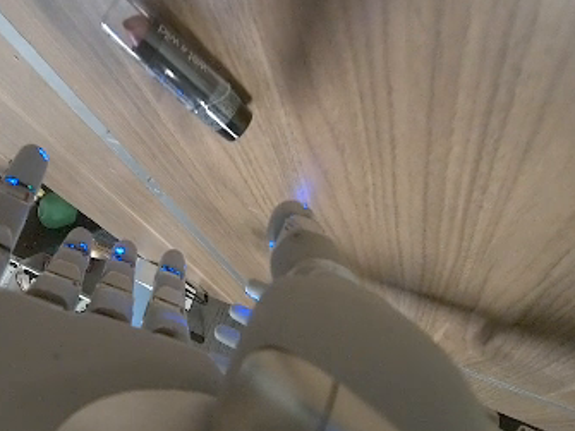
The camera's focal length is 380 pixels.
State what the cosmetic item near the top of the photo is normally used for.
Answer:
It is normally used to add colour to the lips.
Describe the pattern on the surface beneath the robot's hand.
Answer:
It has a light brown wood grain with darker streaks running along it.
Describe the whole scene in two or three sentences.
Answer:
A pale robotic hand with glowing blue lights on its fingers reaches over a wooden surface. A lipstick tube with a clear cap and a dark base lies near the top left. Past the edge of the wood at the lower left, a green object and some clutter are partly visible.
In this picture, how far from the camera is the lipstick at column 179, row 59? A rough figure will do. Don't use digits.
Answer:
Sixteen centimetres
Tell me which of pixel column 2, row 0 and pixel column 163, row 229 is more distant from the lens.
Answer:
Pixel column 163, row 229
Depth reading at pixel column 459, row 206? A rough figure will do. Don't use digits.
Answer:
Twenty-two centimetres
